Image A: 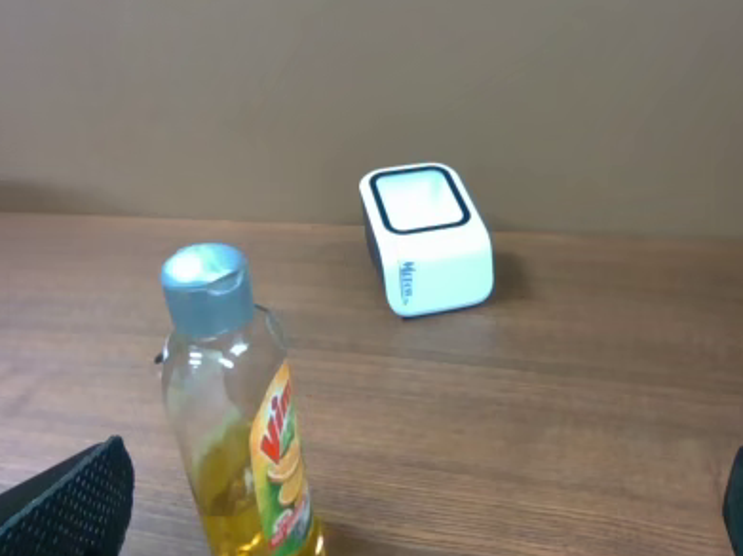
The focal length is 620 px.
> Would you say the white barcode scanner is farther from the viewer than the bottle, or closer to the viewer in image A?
farther
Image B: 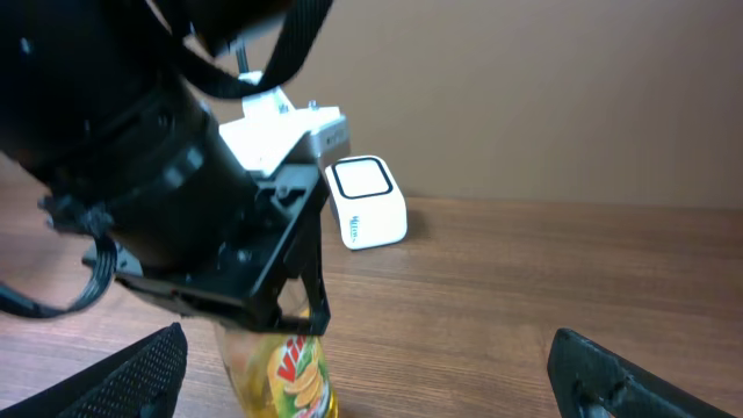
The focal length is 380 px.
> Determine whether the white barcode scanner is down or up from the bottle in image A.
up
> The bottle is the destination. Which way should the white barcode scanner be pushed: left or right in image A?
left
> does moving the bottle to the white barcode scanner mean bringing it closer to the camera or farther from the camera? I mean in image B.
farther
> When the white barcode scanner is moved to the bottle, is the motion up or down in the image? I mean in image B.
down
